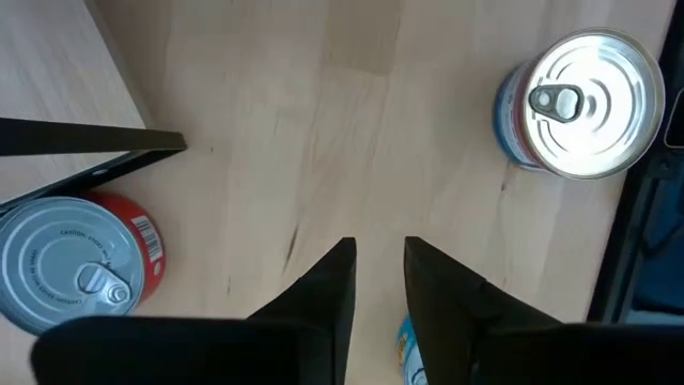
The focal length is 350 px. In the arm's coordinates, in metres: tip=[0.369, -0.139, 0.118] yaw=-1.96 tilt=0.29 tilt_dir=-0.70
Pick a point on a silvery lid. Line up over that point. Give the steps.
Silvery lid: pixel (594, 101)
Spot straight below the gripper: (344, 211)
Error right in the picture: about 0.138 m
Error up in the picture: about 0.065 m
Picture right, in the arm's axes = (cos(yaw), sin(yaw)) = (cos(-1.96), sin(-1.96)) = (-0.379, -0.925)
Picture up, in the arm's axes = (-sin(yaw), cos(yaw)) = (0.925, -0.379)
Move = error right * picture right + error up * picture up = 0.138 * (-0.379, -0.925) + 0.065 * (0.925, -0.379) = (0.008, -0.152) m
Target = tip + move = (0.369, -0.139) + (0.008, -0.152) = (0.377, -0.291) m
Length of the move = sqrt(0.008^2 + (-0.152)^2) = 0.152 m
Already lined up (within 0.02 m)? 0.152 >= 0.02, so no
